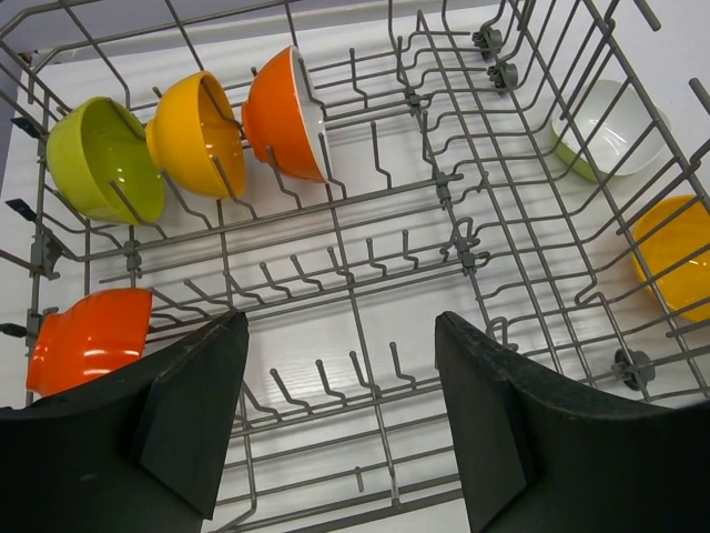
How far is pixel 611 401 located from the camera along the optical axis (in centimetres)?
7.4

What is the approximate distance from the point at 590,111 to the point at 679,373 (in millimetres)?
271

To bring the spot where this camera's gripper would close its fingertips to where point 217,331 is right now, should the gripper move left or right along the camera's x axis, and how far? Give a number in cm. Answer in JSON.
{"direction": "left", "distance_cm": 3.4}

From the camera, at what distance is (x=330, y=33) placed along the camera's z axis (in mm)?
516

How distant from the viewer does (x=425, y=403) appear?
364mm

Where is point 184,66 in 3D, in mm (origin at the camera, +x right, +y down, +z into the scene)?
(-205, -244, 509)

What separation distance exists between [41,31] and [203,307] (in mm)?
436

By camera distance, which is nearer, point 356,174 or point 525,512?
point 525,512

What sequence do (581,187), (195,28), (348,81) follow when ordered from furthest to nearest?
1. (195,28)
2. (348,81)
3. (581,187)

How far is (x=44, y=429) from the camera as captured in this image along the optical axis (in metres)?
0.056

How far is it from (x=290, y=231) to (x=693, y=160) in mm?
312

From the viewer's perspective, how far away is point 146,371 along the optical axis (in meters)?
0.093

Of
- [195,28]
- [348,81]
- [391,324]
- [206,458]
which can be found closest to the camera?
[206,458]

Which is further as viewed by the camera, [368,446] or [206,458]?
[368,446]

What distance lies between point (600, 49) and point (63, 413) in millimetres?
387

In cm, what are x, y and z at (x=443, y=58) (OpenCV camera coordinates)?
(9.6, -24.2, 48.8)

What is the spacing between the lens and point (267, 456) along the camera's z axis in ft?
1.153

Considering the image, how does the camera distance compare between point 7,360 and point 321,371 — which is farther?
point 7,360

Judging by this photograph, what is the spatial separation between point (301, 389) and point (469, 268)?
182 mm

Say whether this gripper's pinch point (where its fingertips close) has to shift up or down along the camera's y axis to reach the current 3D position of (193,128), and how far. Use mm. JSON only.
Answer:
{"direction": "up", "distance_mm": 127}

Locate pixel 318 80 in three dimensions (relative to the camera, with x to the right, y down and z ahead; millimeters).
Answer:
(-44, -216, 487)

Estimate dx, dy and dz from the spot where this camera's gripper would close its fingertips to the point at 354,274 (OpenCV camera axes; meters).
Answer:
(0.002, -0.014, 0.252)

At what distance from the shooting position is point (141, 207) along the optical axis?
1.341 feet

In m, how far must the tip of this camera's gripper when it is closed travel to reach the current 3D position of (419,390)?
0.228

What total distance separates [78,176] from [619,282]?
46.7 centimetres

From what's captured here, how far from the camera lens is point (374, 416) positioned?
0.362 m

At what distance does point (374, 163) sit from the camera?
0.444 metres
